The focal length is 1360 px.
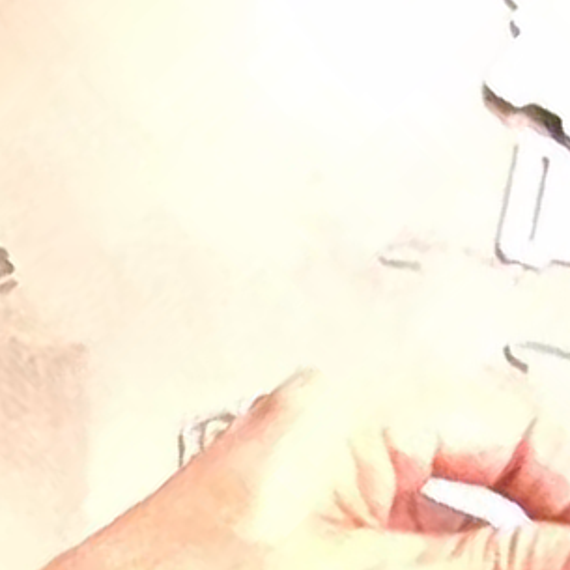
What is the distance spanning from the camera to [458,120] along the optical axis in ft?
1.68

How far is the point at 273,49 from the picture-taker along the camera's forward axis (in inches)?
20.50

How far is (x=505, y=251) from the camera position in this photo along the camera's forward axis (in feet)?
1.61

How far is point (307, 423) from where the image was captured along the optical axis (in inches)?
10.20

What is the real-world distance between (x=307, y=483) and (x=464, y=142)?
0.28m

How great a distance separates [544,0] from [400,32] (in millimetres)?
59

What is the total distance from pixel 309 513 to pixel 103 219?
0.25 meters

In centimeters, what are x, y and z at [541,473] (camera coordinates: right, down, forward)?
(5.1, 3.8, 27.1)

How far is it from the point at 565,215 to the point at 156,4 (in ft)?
0.58

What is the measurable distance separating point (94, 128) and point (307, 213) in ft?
0.28

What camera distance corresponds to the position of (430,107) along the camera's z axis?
513mm

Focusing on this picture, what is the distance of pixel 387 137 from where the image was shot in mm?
506

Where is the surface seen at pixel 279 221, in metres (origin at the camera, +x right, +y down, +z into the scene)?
(-0.002, -0.023, 0.489)

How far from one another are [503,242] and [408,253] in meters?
0.04

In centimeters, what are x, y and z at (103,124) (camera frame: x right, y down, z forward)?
(-6.7, -5.9, 50.1)

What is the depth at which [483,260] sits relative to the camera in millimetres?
488

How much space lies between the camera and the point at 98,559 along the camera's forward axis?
0.25 metres

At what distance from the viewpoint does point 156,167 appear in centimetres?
49.5
